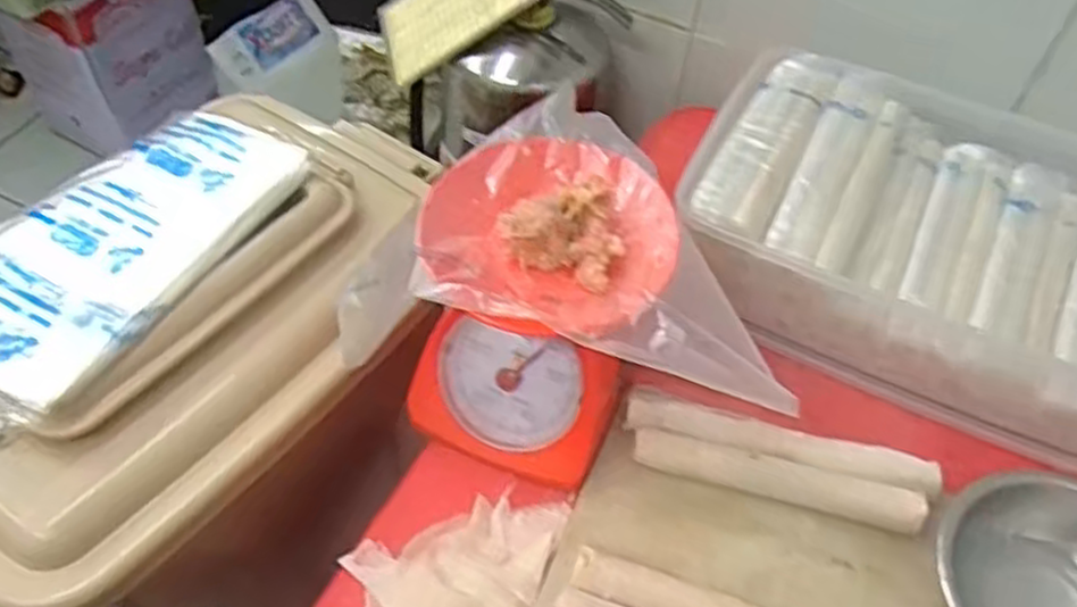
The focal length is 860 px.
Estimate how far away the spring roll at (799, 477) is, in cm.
59.4
